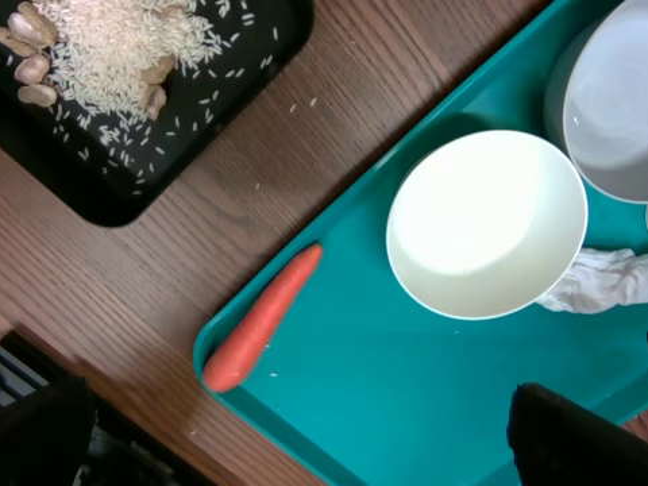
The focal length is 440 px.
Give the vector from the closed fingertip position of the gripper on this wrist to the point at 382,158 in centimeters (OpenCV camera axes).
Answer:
(4.3, -8.8, 18.9)

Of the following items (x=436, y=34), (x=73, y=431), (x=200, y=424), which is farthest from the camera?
(x=200, y=424)

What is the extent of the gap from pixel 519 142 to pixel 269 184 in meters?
0.157

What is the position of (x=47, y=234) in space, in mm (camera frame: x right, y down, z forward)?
(-200, -6, 305)

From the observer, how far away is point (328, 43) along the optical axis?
27.1cm

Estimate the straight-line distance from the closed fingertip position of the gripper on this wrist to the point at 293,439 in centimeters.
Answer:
30.6

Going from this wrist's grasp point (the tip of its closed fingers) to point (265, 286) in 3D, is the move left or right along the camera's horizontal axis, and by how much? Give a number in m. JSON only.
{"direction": "left", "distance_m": 0.037}

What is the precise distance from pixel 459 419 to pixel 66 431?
0.356 m

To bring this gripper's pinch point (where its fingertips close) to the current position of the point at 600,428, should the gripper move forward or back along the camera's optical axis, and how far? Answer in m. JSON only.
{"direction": "back", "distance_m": 0.022}

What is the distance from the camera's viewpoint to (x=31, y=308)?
1.067ft

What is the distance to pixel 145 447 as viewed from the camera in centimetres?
36.3

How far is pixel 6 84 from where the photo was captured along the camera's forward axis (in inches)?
10.44

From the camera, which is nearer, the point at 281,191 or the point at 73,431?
the point at 73,431

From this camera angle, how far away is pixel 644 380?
36.6 cm

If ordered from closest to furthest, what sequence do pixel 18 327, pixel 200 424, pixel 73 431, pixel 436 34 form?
pixel 73 431 → pixel 436 34 → pixel 18 327 → pixel 200 424

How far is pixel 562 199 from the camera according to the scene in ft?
0.893

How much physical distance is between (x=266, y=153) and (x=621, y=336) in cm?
31.1

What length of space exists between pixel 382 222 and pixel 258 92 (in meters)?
0.121

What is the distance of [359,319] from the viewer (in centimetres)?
33.9

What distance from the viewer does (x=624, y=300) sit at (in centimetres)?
32.2

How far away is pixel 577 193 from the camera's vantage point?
10.27 inches

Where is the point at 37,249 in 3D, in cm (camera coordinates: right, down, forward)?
(-21.0, 0.4, 30.8)

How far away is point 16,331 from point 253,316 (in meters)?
0.194

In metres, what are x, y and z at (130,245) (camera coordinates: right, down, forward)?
(-0.141, 0.002, 0.311)

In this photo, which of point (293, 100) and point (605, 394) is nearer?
point (293, 100)

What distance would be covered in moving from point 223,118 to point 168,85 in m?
0.039

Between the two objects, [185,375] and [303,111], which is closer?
[303,111]
